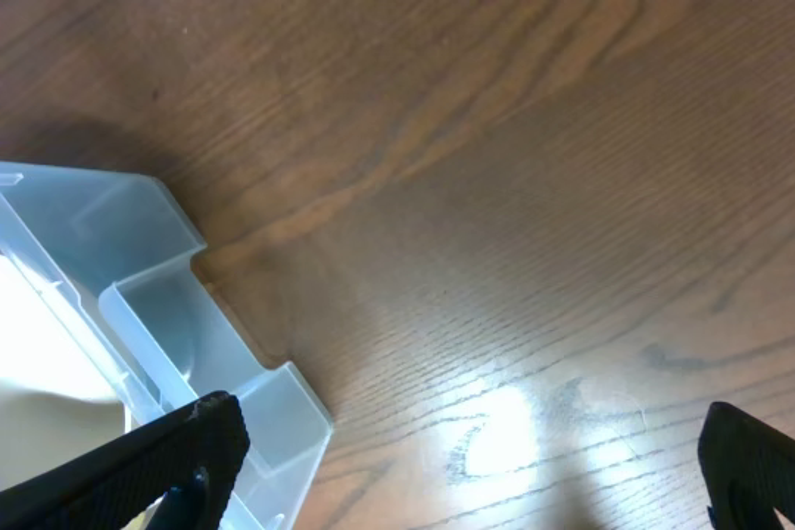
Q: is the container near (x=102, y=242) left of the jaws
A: Yes.
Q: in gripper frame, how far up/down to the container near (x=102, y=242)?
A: 3.3 centimetres down.
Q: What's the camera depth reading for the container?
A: 27.7 centimetres.
